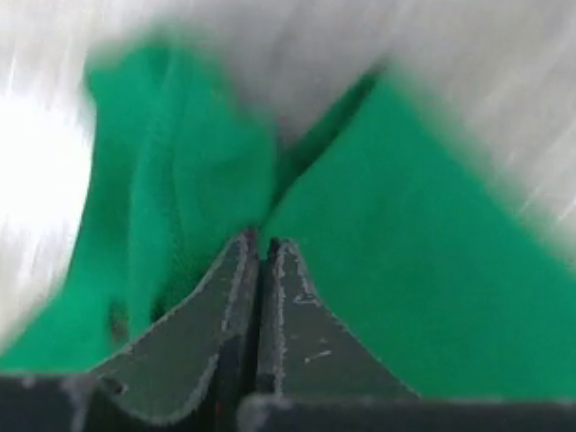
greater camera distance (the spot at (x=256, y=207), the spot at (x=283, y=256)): spot at (x=256, y=207)
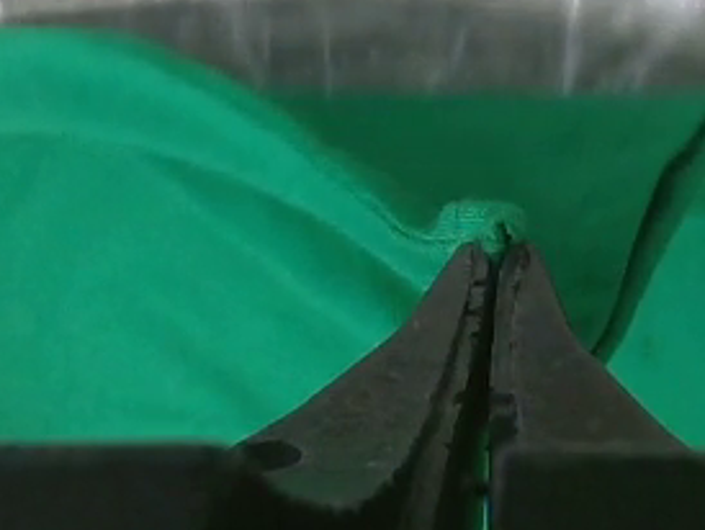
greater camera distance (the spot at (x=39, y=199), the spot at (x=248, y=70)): spot at (x=39, y=199)
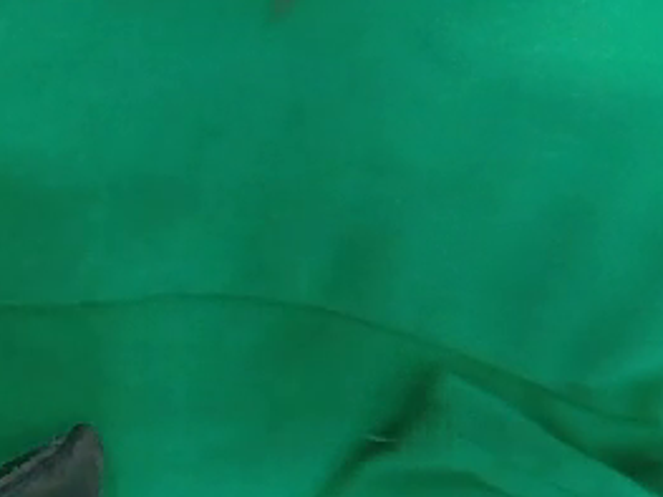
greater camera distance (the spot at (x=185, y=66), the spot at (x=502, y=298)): spot at (x=502, y=298)
